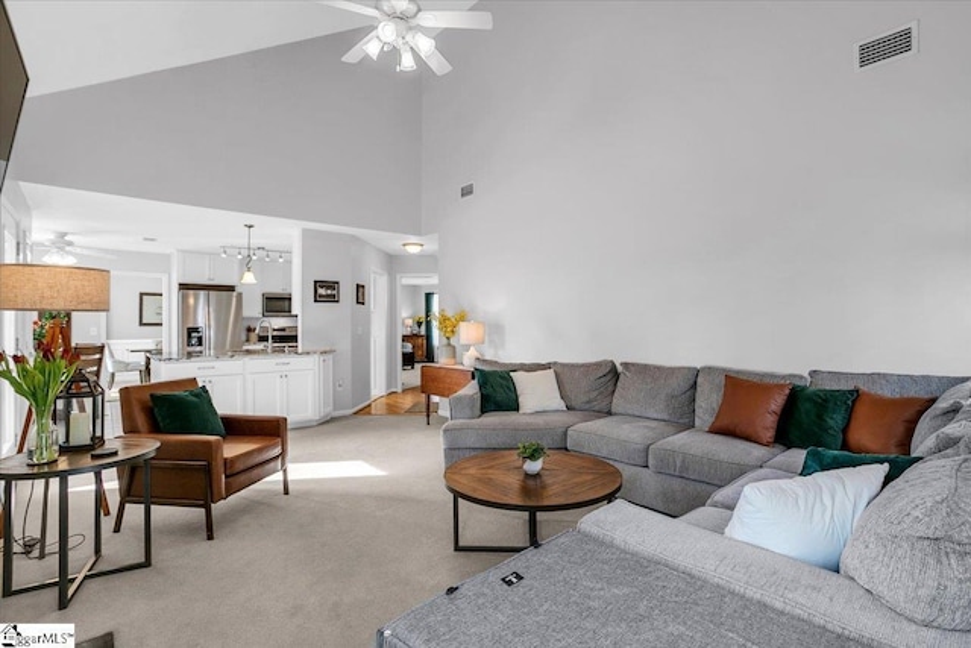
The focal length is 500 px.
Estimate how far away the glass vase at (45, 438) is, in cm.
220.1
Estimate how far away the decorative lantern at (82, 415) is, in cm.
245.7
